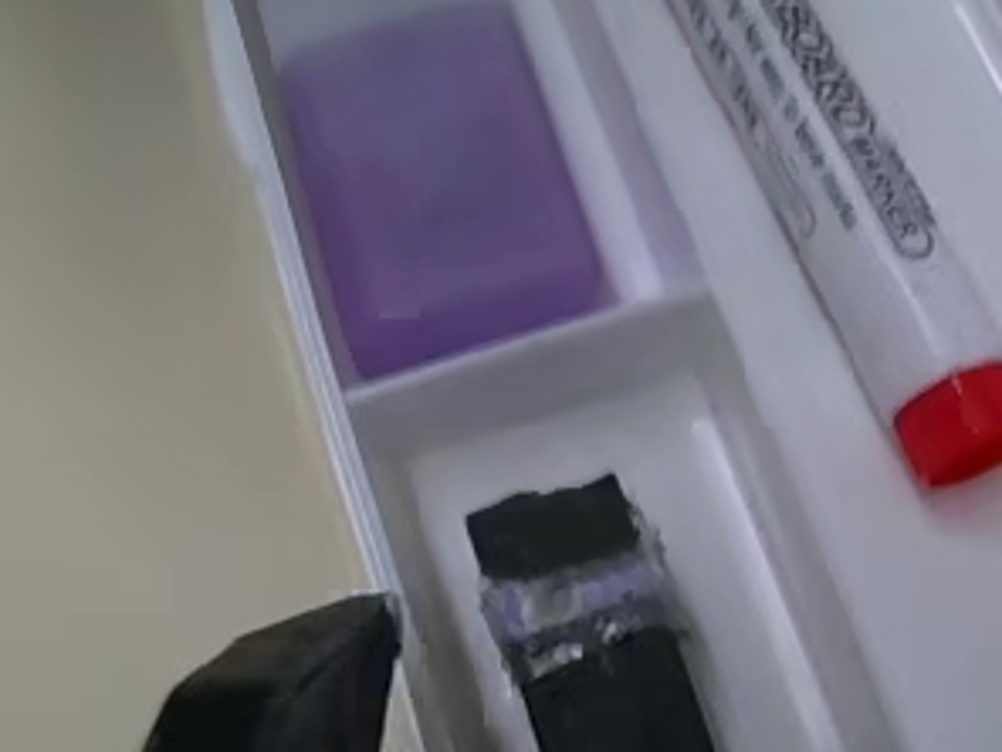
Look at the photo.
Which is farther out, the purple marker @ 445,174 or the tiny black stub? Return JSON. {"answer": "purple marker"}
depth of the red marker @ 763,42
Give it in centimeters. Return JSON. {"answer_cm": 13.7}
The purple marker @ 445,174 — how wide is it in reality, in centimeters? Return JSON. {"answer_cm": 2.7}
